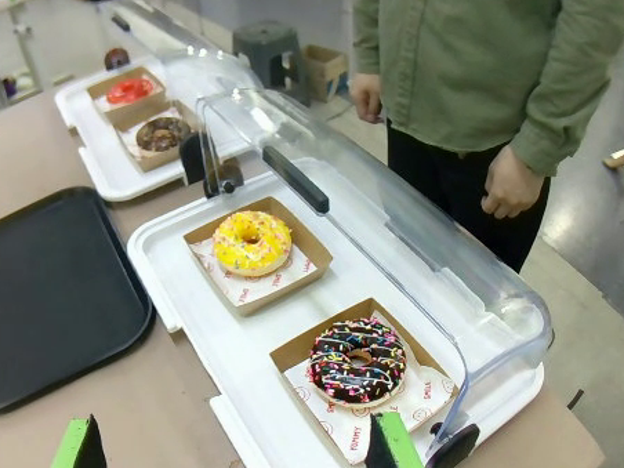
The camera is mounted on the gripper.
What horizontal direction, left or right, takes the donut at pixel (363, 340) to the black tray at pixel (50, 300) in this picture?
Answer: left
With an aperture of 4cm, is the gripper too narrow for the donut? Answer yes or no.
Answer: yes
